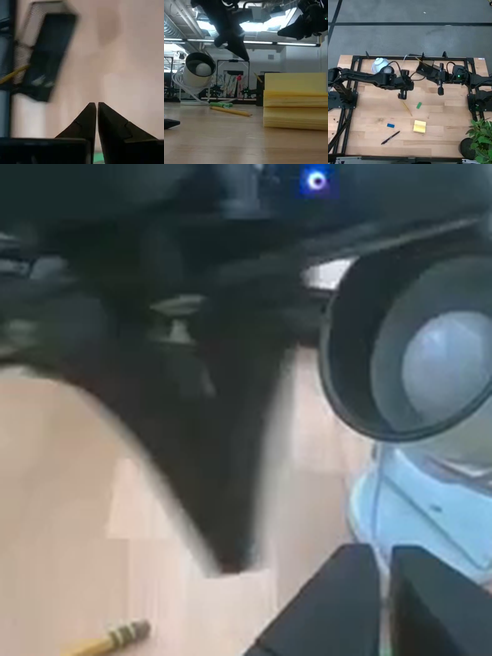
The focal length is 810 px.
Point <285, 252> is it farther from camera than point <301, 487>? Write 1 for yes and 0 for no. 0
At what distance from the camera does point <475, 432> appear in cm? 35.7
Between point <301, 487> and point <201, 257>, how far is it in cm? 30.8
Give me the depth of point <473, 302>. [cm] 38.7
what is distance of point <201, 257> to the camera
[cm] 20.9
Q: distance between point <475, 432> and point <473, 302> in cm? 6.9
Give me the range from the camera to point <235, 230>. [cm] 20.8
How far does the camera sit from point <380, 210> in cm? 20.2
